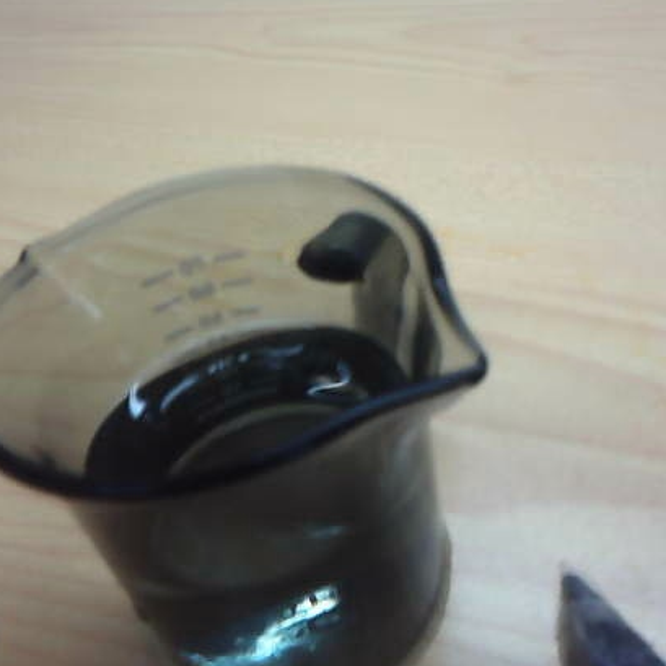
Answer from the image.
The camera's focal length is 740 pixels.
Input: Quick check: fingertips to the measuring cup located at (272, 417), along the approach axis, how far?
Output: 2.2 in
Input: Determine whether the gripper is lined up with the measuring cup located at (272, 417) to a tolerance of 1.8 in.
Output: yes
